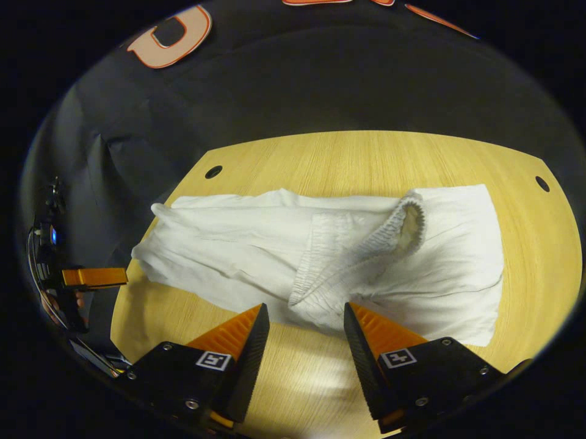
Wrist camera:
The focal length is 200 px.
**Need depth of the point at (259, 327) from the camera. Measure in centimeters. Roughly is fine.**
11

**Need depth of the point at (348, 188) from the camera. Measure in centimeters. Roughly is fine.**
33

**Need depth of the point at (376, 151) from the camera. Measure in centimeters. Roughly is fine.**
37

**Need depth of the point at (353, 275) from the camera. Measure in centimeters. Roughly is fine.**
20

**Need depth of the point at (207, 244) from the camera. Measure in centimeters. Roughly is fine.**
30

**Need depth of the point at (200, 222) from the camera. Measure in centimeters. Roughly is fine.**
34

